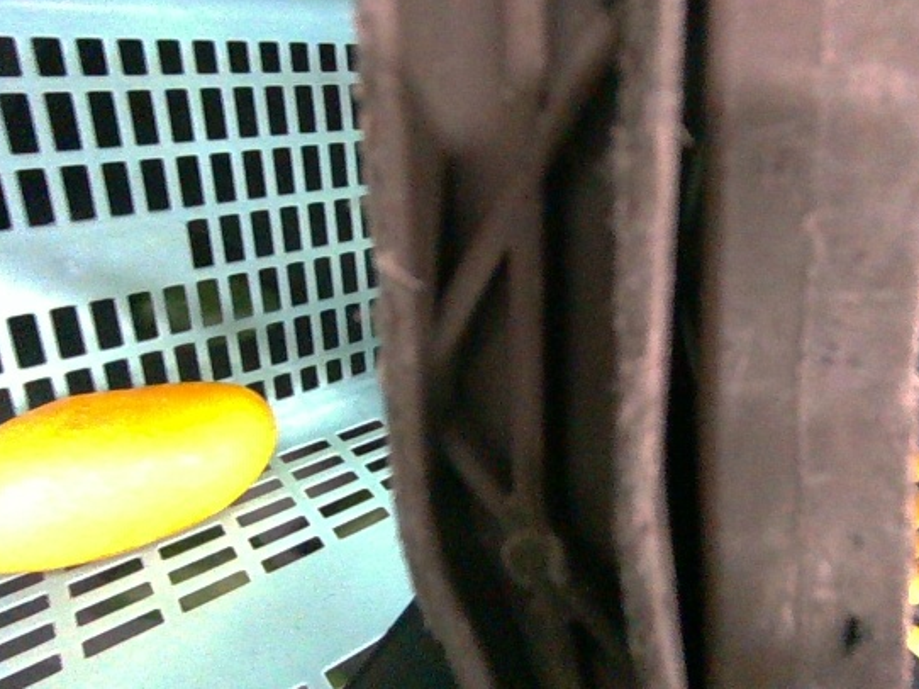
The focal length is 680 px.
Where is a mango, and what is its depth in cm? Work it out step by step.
Location: (122, 472)
Edge pixels: (120, 390), (143, 545)
Span in the image = √((143 − 120)² + (545 − 390)²) = 157 px
True span ≈ 5.6 cm
Distance = focal length × true span ÷ span in the image = 680 × 5.6 ÷ 157 = 24.3 cm
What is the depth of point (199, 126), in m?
0.270
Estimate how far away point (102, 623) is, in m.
0.224
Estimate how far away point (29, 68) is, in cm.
22.8
